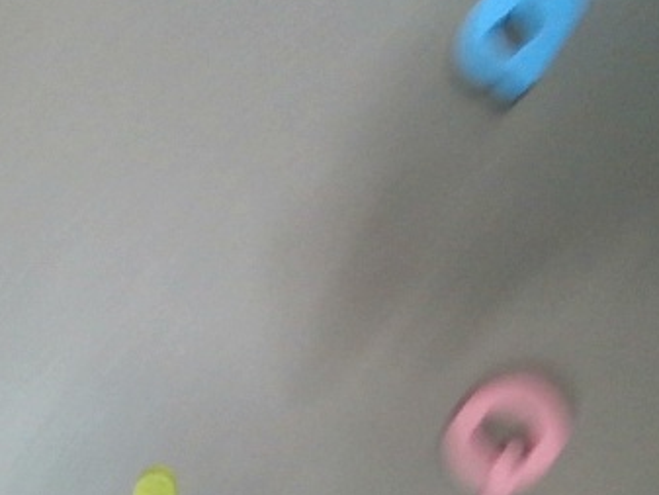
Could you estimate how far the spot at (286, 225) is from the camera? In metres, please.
0.226 m
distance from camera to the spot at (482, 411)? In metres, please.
0.229 m
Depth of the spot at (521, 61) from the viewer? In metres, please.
0.211 m
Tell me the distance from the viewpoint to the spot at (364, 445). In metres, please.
0.237 m
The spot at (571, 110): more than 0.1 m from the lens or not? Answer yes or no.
yes
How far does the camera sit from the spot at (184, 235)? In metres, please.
0.228 m
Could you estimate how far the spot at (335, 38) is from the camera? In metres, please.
0.217 m
